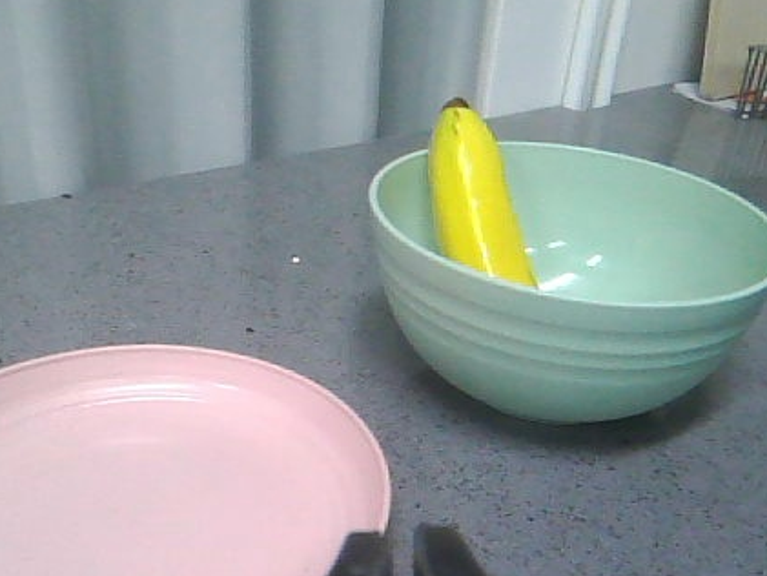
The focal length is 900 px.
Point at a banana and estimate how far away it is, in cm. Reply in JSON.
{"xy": [478, 226], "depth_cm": 44.4}
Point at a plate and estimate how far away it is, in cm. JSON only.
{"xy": [101, 525], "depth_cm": 35.1}
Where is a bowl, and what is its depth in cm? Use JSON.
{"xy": [660, 263], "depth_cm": 49.3}
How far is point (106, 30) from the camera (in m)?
0.628
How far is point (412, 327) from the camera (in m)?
0.407
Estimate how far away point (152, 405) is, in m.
0.412
